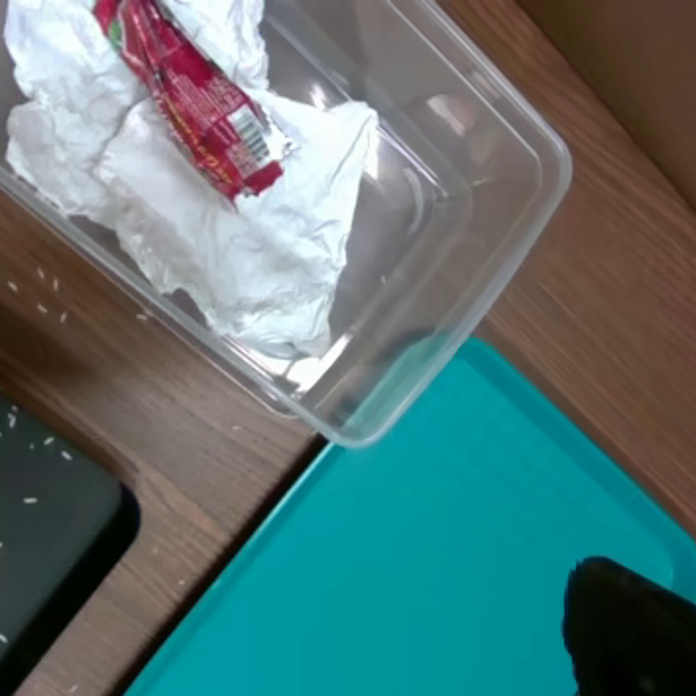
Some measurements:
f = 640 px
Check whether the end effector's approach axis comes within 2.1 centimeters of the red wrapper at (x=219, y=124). No
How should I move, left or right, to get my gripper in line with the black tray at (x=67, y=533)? left
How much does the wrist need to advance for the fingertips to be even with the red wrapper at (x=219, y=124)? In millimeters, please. 290
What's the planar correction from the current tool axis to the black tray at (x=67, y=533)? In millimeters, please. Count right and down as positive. (-115, 187)
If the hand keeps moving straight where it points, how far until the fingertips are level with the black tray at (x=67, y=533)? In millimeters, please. 219
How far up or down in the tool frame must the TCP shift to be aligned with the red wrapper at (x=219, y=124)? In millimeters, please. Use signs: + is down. -33
